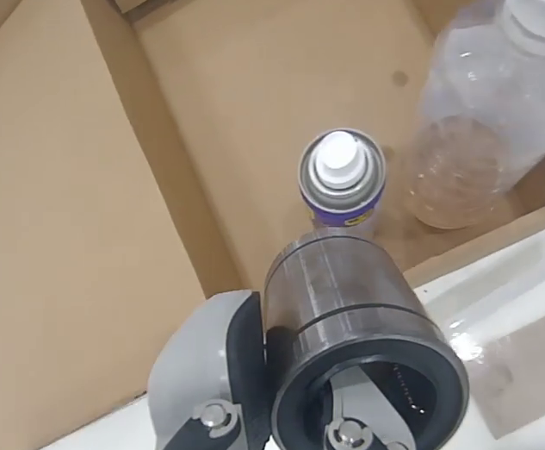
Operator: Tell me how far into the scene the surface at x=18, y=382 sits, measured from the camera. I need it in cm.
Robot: roughly 29.5 cm
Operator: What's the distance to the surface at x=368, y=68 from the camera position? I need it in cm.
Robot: roughly 33.0 cm
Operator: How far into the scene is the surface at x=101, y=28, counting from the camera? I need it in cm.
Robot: roughly 31.7 cm
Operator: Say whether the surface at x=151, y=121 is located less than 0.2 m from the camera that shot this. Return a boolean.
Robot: false
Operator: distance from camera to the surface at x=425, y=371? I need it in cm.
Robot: roughly 10.8 cm
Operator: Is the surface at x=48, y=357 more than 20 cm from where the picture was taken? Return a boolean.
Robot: true
